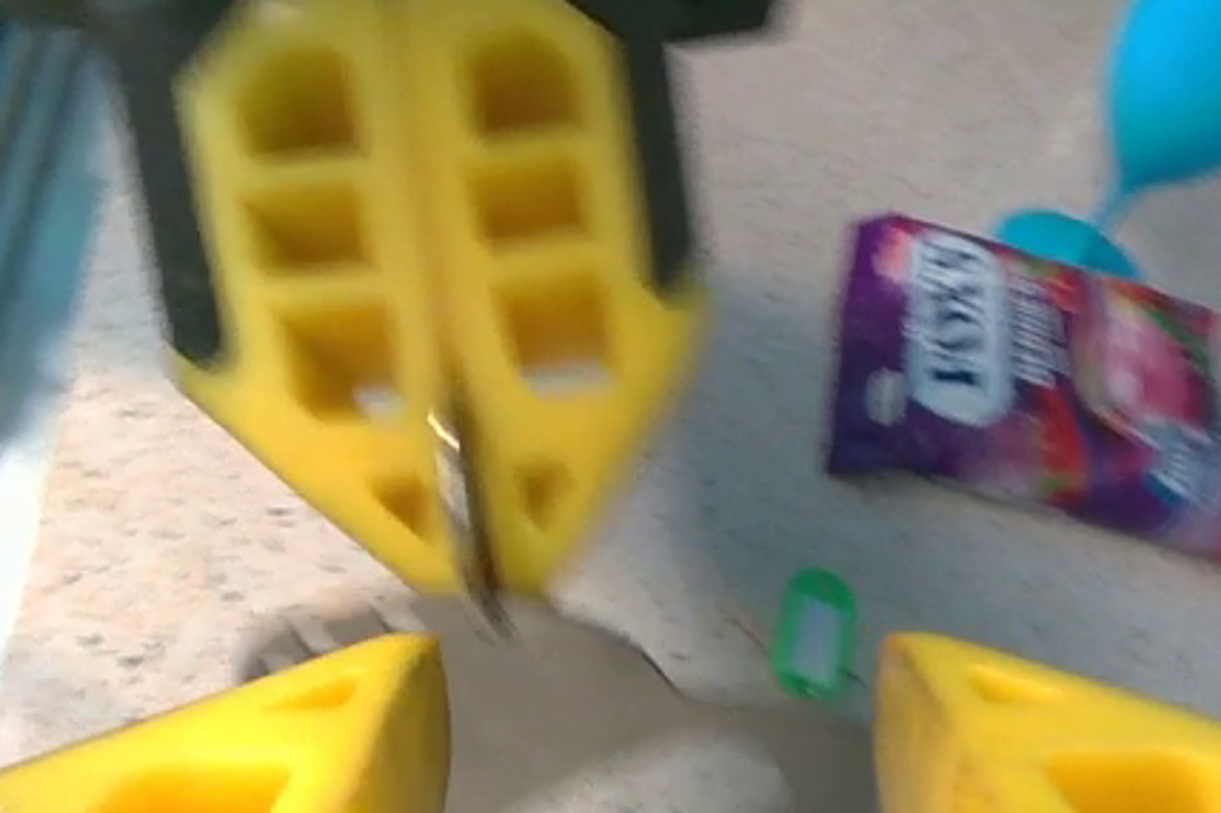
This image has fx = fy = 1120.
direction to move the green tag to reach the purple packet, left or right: right
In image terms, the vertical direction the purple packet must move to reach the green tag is down.
